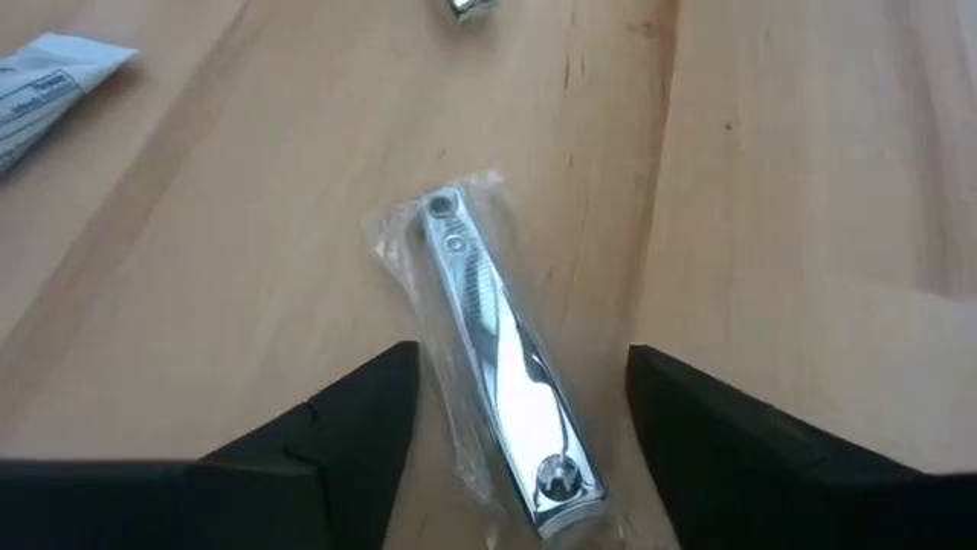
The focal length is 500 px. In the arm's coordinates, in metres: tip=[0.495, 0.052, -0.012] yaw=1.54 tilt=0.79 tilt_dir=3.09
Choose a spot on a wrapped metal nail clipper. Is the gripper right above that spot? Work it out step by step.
Wrapped metal nail clipper: at (492, 359)
Spot straight below the gripper: (532, 362)
Error right in the picture ≈ -0.009 m
Error up in the picture ≈ -0.003 m
Picture right, in the arm's axes = (cos(yaw), sin(yaw)) = (cos(1.54), sin(1.54)) = (0.031, 1.000)
Picture up, in the arm's axes = (-sin(yaw), cos(yaw)) = (-1.000, 0.031)
Move = error right · picture right + error up · picture up = -0.009 · (0.031, 1.000) + (-0.003) · (-1.000, 0.031) = (0.003, -0.009) m
New position = tip + move = (0.495, 0.052) + (0.003, -0.009) = (0.498, 0.043) m
Length of the move = √(0.003² + (-0.009)²) = 0.009 m
Lined up (within 0.02 m)? 0.009 < 0.02, so yes
